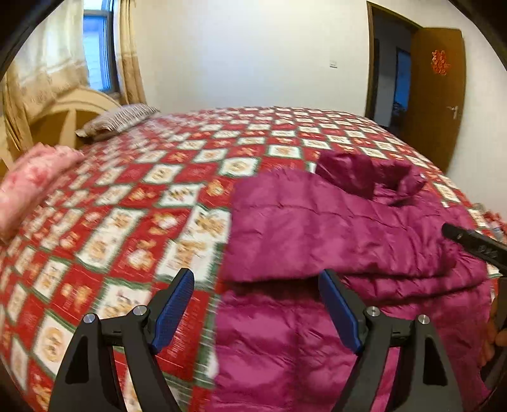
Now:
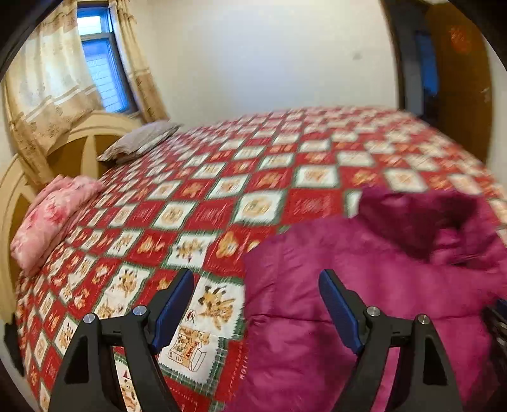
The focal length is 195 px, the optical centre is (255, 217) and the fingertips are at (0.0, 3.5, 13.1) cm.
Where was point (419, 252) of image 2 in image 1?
[361, 192]
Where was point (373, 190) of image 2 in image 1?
[327, 153]
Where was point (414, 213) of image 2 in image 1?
[358, 168]
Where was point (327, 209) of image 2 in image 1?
[293, 168]
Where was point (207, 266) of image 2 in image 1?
[198, 201]
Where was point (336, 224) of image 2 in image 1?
[300, 171]
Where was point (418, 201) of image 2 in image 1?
[361, 160]
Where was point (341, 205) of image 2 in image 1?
[304, 167]
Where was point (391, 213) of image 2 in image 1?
[340, 167]
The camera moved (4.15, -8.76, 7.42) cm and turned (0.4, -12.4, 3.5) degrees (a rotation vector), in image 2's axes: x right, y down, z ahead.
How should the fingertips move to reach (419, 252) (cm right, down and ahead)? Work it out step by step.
Same point in image 1: (361, 192)
Lens distortion: too large to triangulate
Depth: about 15.7 cm
Right of the camera: about 18.3 cm
Down from the camera: about 3.8 cm
From the fingertips = (right, down, depth) - fingertips = (18.3, 3.8, 15.7) - (0.0, 3.5, 13.1) = (18.3, 0.3, 2.6) cm
Between the fingers? no
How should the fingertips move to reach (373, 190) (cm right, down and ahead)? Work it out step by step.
Same point in image 1: (327, 153)
Lens distortion: too large to triangulate
Depth: about 20.1 cm
Right of the camera: about 14.1 cm
Down from the camera: about -3.2 cm
From the fingertips = (right, down, depth) - fingertips = (14.1, -3.2, 20.1) - (0.0, 3.5, 13.1) = (14.1, -6.7, 7.0) cm
Between the fingers? no
